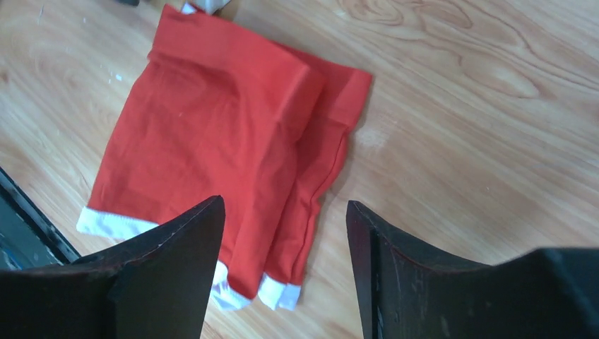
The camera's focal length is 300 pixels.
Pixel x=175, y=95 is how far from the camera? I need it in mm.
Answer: 230 millimetres.
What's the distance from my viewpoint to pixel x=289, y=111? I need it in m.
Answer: Roughly 0.179 metres from the viewpoint.
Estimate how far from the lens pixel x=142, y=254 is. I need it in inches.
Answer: I'd say 3.1 inches.
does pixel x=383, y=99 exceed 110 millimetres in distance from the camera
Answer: yes
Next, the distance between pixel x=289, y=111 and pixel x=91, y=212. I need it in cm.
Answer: Approximately 19.0 centimetres.
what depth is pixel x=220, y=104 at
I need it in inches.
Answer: Somewhere near 8.8 inches.
